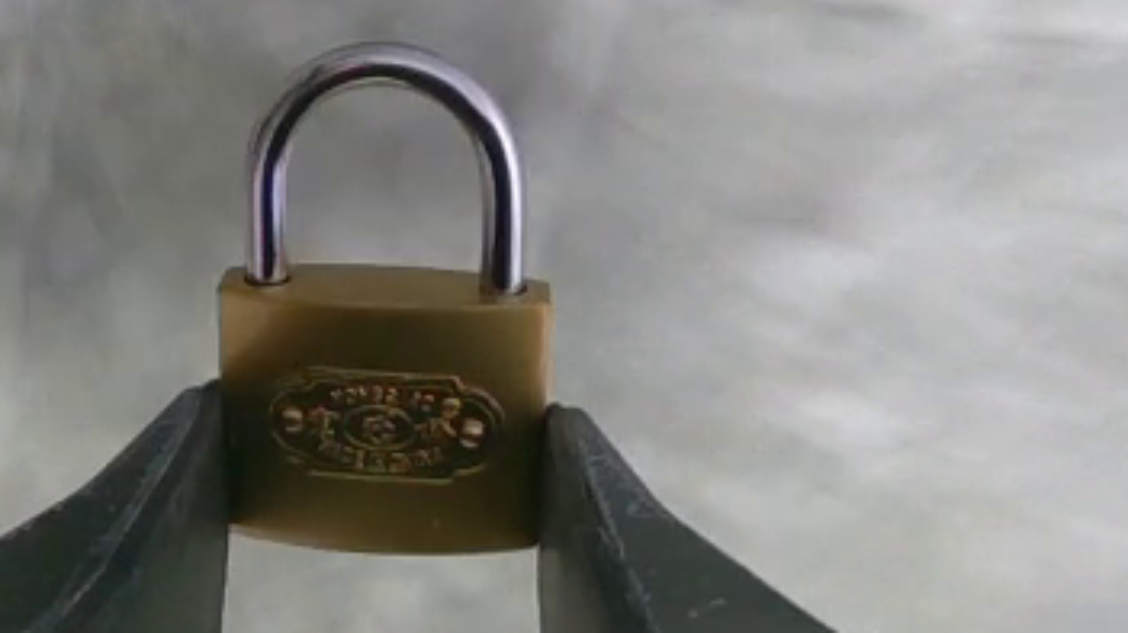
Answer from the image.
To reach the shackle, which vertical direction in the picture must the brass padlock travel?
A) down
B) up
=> B
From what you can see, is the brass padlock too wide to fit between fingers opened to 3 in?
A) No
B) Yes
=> A
